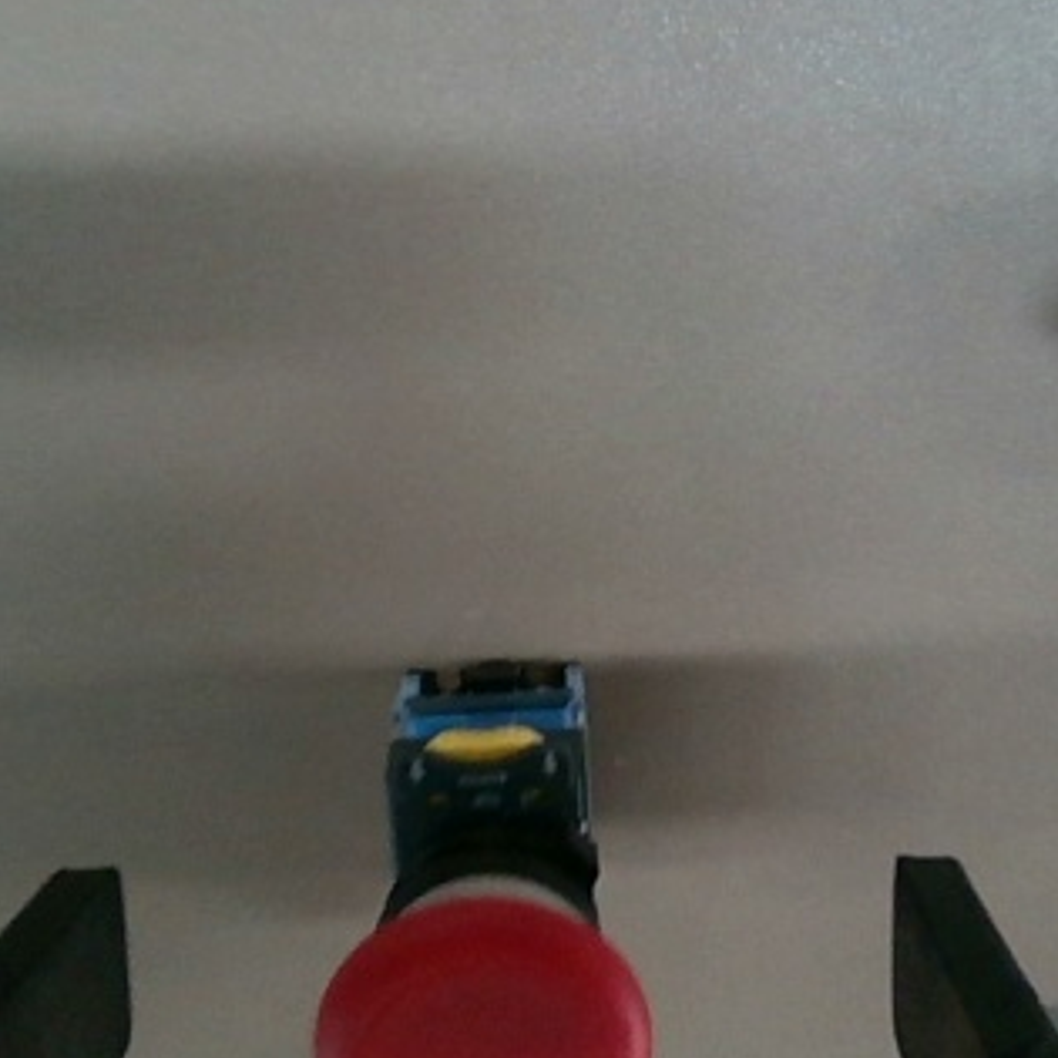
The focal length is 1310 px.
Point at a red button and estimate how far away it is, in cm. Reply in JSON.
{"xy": [488, 1039], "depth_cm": 15.0}
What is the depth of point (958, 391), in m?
0.22
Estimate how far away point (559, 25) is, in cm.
20.5
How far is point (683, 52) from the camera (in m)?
0.21
